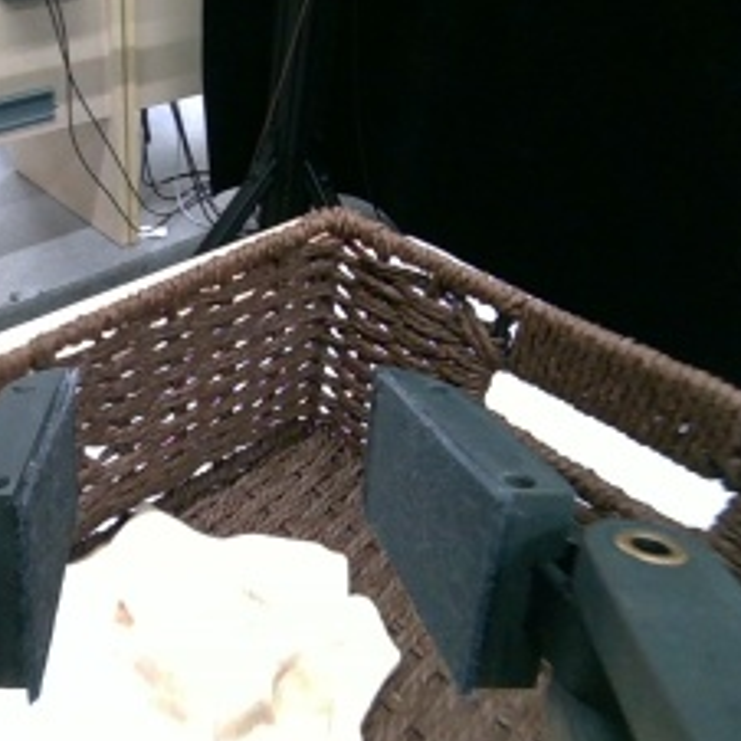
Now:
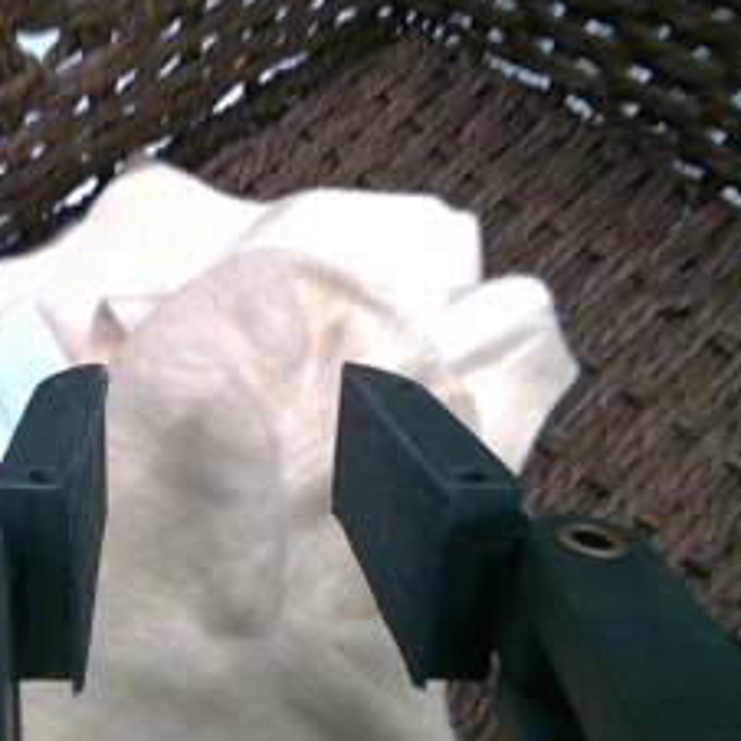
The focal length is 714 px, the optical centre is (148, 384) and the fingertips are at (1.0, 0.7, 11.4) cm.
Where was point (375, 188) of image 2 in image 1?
[288, 533]
